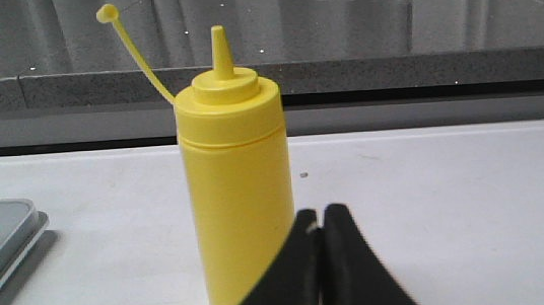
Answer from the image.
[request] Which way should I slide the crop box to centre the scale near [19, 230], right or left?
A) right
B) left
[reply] B
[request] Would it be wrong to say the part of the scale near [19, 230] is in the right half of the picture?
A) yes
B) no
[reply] A
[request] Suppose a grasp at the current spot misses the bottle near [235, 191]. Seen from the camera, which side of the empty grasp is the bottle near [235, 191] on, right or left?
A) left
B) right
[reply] A
